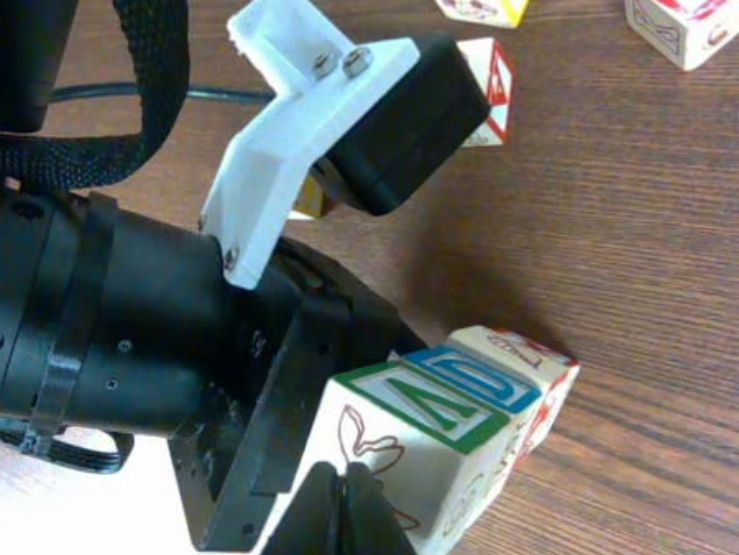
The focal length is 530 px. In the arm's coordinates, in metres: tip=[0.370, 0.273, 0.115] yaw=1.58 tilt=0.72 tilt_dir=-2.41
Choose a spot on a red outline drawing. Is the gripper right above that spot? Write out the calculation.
Red outline drawing: at (386, 449)
Where the gripper would land: (506, 412)
Error right in the picture ≈ 0.006 m (measured parallel to the ground, though from here the point appears left of the landing spot)
Error up in the picture ≈ 0.007 m (measured parallel to the ground, though from here the point appears below the landing spot)
Picture right, in the arm's axes = (cos(yaw), sin(yaw)) = (cos(1.58), sin(1.58)) = (-0.009, 1.000)
Picture up, in the arm's axes = (-sin(yaw), cos(yaw)) = (-1.000, -0.009)
Move = error right × picture right + error up × picture up = 0.006 × (-0.009, 1.000) + 0.007 × (-1.000, -0.009) = (-0.007, 0.006) m
New position = tip + move = (0.370, 0.273) + (-0.007, 0.006) = (0.363, 0.279) m
Distance to move = √((-0.007)² + 0.006²) = 0.009 m
Lined up (within 0.02 m)? 0.009 < 0.02, so yes
